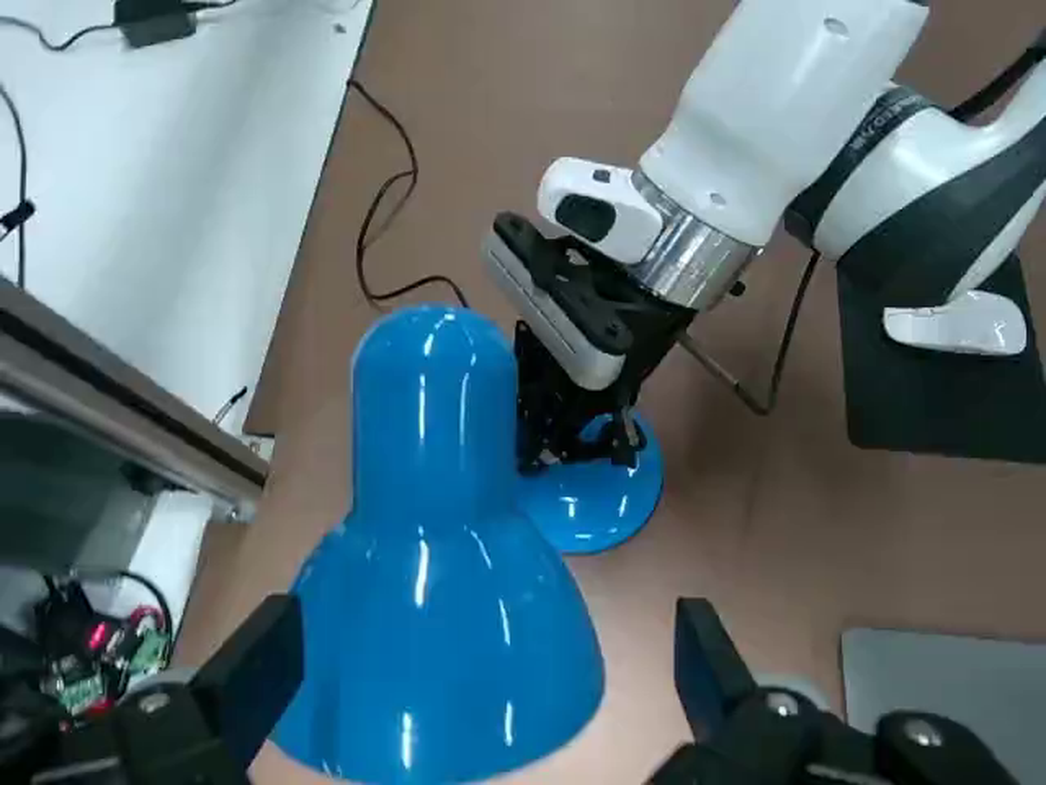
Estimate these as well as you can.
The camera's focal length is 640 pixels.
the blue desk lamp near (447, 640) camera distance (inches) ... 6.3
